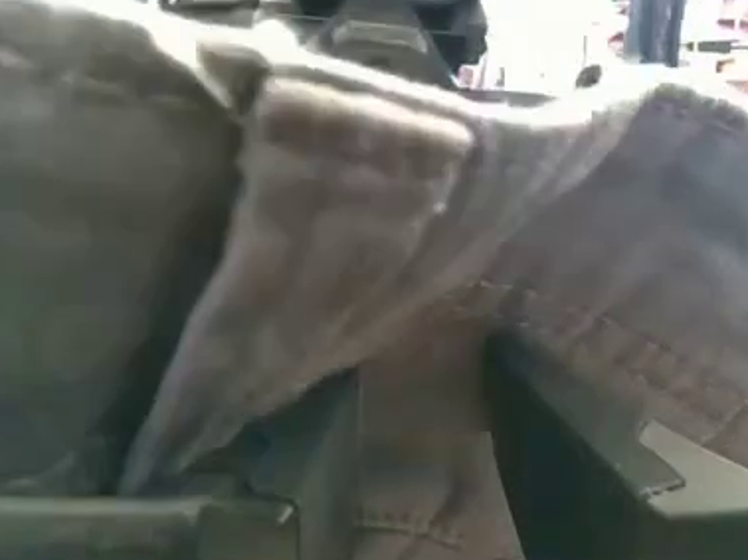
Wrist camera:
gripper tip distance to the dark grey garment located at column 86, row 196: 65 millimeters
